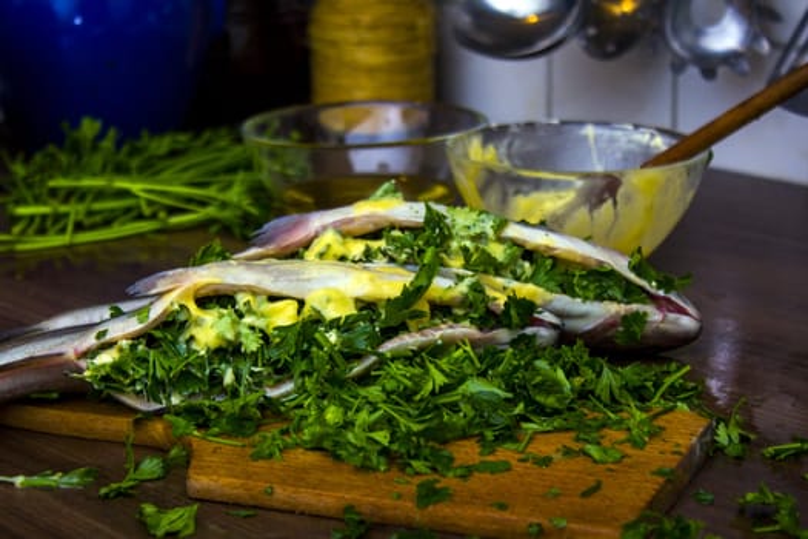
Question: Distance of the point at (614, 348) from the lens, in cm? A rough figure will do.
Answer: Looks like 106cm.

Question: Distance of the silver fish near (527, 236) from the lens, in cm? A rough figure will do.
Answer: Looks like 107cm.

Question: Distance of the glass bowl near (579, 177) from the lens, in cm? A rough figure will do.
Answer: Looks like 113cm.

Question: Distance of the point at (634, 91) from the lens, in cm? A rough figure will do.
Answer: Looks like 146cm.

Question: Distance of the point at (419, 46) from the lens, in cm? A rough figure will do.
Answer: Looks like 149cm.

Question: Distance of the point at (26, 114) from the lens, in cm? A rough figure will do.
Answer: Looks like 151cm.

